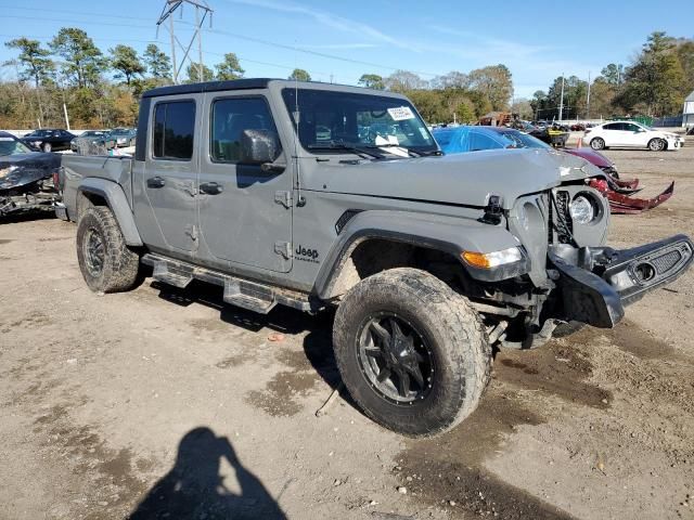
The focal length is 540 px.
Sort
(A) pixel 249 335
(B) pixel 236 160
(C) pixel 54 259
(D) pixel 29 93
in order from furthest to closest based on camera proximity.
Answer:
(D) pixel 29 93
(C) pixel 54 259
(A) pixel 249 335
(B) pixel 236 160

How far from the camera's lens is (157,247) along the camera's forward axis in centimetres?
503

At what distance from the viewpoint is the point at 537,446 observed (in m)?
3.11

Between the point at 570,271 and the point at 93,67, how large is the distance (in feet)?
245

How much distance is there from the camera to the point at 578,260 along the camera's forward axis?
3.25 m

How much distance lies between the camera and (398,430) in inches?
125

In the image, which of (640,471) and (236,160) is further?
(236,160)

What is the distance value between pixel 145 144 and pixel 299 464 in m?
3.35

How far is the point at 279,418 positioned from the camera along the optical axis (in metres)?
3.46

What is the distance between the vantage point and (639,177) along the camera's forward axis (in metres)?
16.3

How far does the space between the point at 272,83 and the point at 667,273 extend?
2829 mm

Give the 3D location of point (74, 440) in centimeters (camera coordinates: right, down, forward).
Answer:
(-162, 107, 323)

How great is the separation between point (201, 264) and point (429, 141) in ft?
7.10

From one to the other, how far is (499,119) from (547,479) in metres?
41.9

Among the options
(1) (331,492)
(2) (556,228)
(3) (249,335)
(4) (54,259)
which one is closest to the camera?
(1) (331,492)

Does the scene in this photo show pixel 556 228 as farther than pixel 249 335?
No

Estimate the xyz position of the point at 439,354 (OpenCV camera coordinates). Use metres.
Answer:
(0.48, 0.50, 2.85)

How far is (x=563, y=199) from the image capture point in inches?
135

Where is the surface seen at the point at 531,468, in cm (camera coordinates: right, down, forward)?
(99, 112, 292)

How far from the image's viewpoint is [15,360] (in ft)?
14.1

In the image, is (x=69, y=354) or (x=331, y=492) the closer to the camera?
(x=331, y=492)

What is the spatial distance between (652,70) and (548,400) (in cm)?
9081

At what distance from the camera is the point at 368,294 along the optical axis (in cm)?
313
